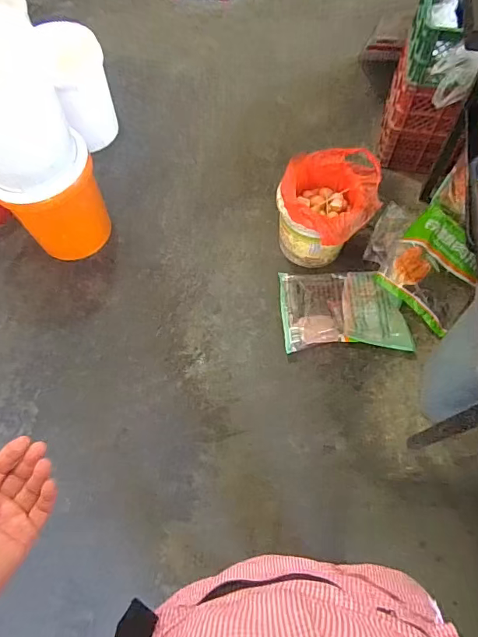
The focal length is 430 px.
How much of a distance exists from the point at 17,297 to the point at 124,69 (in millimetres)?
1252

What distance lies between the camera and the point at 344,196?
1396mm

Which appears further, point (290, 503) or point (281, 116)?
point (281, 116)

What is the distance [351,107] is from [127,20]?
1258mm

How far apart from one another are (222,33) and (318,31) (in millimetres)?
469

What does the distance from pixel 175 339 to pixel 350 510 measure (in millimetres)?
735

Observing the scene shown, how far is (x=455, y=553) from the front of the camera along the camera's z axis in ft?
3.791

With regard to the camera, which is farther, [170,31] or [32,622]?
[170,31]

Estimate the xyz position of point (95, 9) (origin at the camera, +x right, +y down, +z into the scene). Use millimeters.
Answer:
(-733, -1575, 2218)

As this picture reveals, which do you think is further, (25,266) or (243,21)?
(243,21)

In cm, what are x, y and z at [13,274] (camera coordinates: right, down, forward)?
(-80.8, -15.8, 156.0)

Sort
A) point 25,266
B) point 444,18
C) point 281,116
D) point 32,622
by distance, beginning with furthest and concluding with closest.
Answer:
point 281,116 → point 25,266 → point 444,18 → point 32,622

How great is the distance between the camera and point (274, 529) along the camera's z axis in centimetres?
120.9

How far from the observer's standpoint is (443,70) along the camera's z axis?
1313mm

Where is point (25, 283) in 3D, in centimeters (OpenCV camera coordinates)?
(-75.8, -12.6, 154.2)

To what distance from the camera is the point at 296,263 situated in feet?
5.015

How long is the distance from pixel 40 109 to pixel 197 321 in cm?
77.0

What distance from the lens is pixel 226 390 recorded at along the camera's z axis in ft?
4.460

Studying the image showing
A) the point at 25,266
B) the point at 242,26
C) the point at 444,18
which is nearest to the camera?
the point at 444,18

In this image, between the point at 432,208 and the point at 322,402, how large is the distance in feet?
2.647

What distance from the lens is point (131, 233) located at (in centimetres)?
162.1

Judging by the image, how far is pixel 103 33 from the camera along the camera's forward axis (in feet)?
7.039

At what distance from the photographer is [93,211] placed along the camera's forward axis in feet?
4.904
